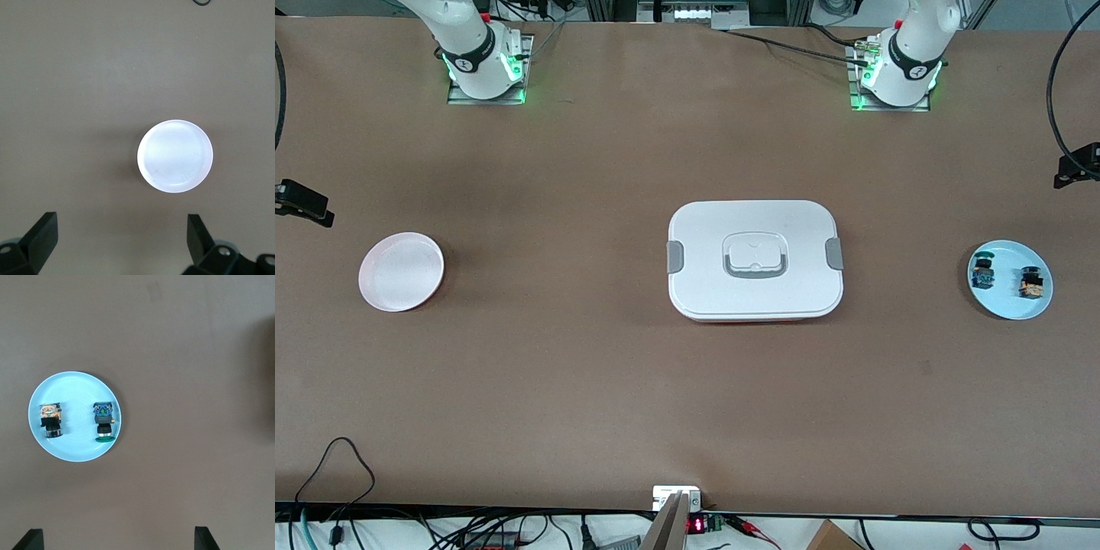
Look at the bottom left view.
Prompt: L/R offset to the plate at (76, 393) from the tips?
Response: The left/right displacement of the plate at (76, 393) relative to the tool tip is 11.0 cm to the left.

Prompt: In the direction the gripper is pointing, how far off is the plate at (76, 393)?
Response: Projected onto the approach axis, the distance from the fingertips to the plate at (76, 393) comes to 35.7 cm.

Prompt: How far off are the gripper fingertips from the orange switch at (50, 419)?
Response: Distance from the fingertips to the orange switch at (50, 419): 38.1 cm.

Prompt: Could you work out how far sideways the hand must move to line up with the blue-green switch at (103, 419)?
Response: In the left-right direction, the blue-green switch at (103, 419) is displaced from the claw by 5.5 cm to the left.

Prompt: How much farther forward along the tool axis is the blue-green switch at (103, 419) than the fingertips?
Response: To be level with the blue-green switch at (103, 419), the gripper must still advance 34.1 cm.

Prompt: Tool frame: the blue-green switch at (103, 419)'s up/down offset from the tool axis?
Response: The up/down offset of the blue-green switch at (103, 419) from the tool axis, in the tool frame, is 6.6 cm up.

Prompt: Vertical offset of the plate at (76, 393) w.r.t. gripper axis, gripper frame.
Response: Looking through the wrist camera, the vertical separation between the gripper's forward line and the plate at (76, 393) is 11.7 cm up.

